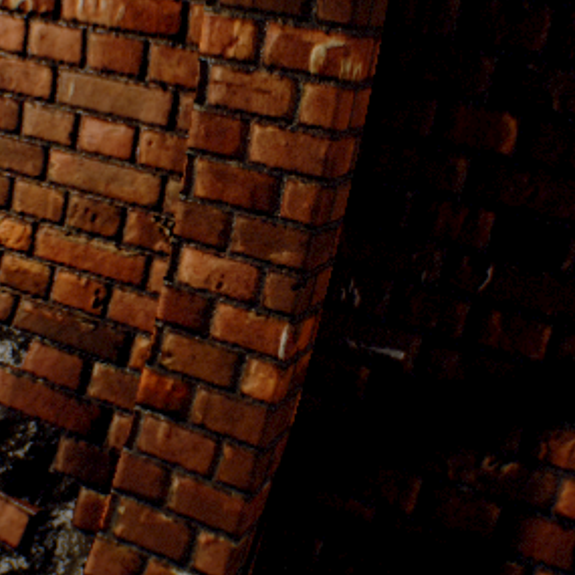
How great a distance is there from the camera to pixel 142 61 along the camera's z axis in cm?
138

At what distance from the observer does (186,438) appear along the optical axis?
124 cm

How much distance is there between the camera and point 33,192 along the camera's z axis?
154 centimetres

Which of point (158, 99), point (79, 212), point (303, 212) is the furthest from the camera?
point (79, 212)

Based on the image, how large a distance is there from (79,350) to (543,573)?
1.09m

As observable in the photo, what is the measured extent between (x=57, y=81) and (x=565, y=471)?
1.36 m

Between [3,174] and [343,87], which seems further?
[3,174]

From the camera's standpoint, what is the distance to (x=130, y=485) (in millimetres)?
1260

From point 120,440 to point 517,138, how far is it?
1075 millimetres

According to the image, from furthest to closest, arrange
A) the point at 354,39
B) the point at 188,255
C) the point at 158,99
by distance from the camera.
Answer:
the point at 158,99 > the point at 188,255 > the point at 354,39

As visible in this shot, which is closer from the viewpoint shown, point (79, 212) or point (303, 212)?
point (303, 212)

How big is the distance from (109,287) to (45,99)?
0.46 m

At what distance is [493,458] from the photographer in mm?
1299

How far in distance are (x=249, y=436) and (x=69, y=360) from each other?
0.56 m

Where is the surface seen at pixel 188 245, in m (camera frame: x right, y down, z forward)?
(-0.19, -0.08, 1.21)

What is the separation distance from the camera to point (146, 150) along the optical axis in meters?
1.43

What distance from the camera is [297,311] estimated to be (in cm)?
116

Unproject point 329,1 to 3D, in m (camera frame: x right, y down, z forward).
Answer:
(0.07, -0.46, 1.01)

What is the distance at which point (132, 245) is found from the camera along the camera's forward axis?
1484 mm

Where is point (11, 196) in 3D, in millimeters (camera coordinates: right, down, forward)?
(-677, -227, 1561)

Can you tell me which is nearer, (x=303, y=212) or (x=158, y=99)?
(x=303, y=212)

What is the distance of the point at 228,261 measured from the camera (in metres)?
1.19

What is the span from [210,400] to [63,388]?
49 centimetres
